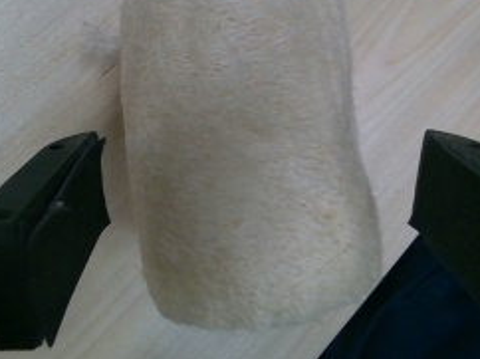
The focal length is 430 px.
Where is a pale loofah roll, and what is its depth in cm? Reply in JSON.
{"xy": [254, 213], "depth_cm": 9.1}
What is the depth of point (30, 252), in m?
0.07
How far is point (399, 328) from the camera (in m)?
0.24
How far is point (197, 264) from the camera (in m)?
0.10
